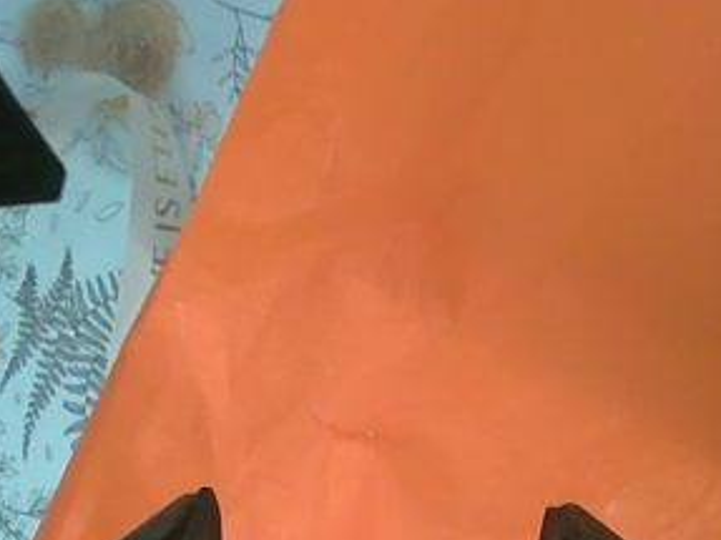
Input: Length of the straight line joining the point at (355,290) and the point at (111,172), in cm? Format: JSON
Output: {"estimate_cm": 13.5}
Input: For this image, determine the depth of the point at (154,493). Measure in cm. Format: JSON
Output: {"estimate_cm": 29.5}
Input: Need depth of the point at (543,66) from the camera. Measure in cm. Format: JSON
Output: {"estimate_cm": 24.4}
Input: What is the depth value of the point at (355,290), in cm? Format: JSON
Output: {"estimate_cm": 26.5}
Input: distance from camera to the point at (219,350), in cm? Format: JSON
Output: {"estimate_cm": 28.2}
Input: Tell me how far into the scene the point at (373,94) sits, measured from the camera. Measure in cm. Format: JSON
Output: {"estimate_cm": 26.1}
Input: distance from camera to the point at (18,151), in cm? Format: JSON
Output: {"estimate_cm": 31.2}
